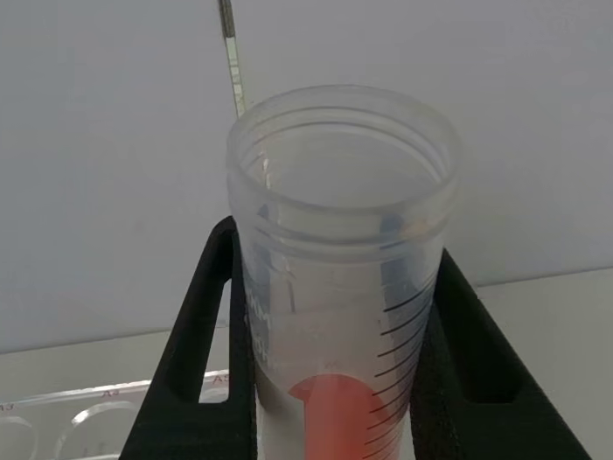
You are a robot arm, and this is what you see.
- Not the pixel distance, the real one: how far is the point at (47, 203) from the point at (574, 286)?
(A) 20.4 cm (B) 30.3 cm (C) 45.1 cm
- B
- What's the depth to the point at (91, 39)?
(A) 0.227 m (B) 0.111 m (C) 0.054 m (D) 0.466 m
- A
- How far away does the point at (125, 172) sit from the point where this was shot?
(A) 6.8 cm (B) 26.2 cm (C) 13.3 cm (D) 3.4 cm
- B
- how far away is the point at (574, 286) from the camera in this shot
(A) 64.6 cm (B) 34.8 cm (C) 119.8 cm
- B
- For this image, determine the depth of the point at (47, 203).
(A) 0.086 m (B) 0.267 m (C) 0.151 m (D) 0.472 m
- B
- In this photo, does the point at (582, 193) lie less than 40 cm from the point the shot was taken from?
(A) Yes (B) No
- A
